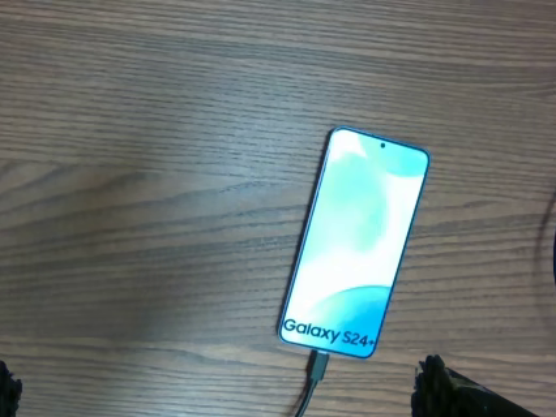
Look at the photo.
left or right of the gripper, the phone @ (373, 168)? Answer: right
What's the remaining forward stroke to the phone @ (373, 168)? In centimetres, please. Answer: 22 centimetres
